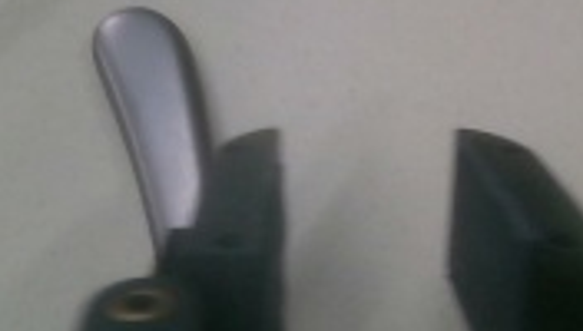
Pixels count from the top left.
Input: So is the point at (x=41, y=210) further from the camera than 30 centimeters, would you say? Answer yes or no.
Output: No
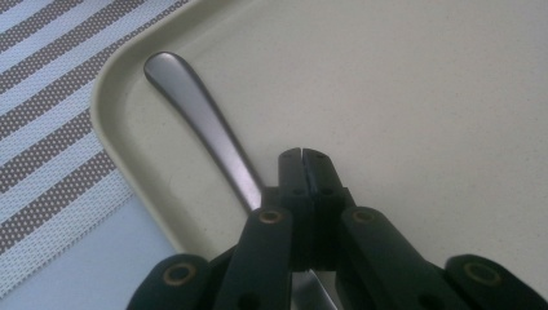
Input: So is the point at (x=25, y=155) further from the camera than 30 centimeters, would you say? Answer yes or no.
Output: No
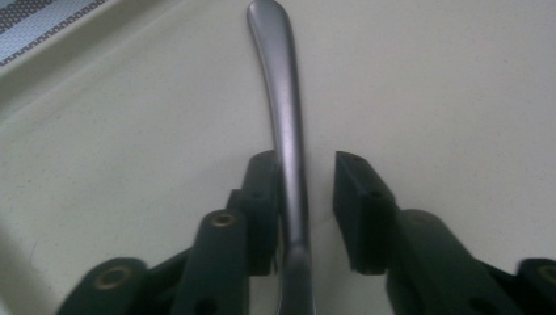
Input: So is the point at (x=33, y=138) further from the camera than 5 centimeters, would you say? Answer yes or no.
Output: Yes
